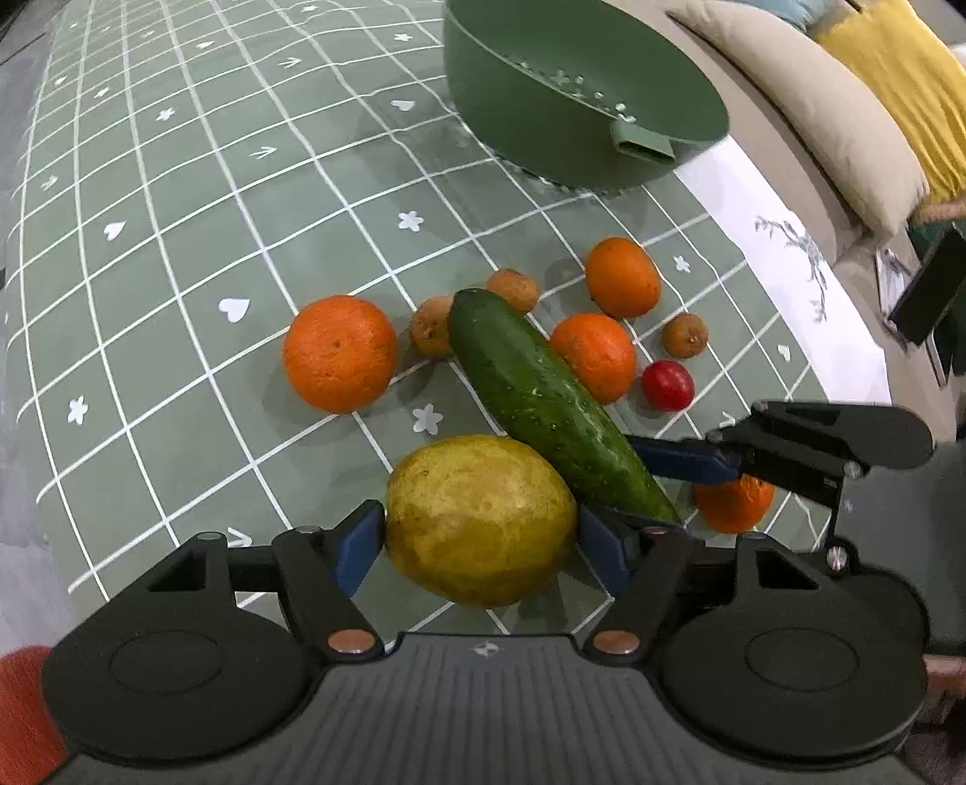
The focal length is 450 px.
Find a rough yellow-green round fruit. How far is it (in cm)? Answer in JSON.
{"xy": [481, 519], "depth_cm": 12.7}
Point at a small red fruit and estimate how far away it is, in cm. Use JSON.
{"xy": [665, 380], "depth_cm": 21.3}
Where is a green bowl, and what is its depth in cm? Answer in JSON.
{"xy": [598, 131], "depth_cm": 18.0}
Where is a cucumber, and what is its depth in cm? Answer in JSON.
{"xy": [521, 380], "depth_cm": 15.9}
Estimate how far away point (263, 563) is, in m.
0.084
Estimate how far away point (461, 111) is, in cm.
22.5
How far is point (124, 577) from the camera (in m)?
0.139
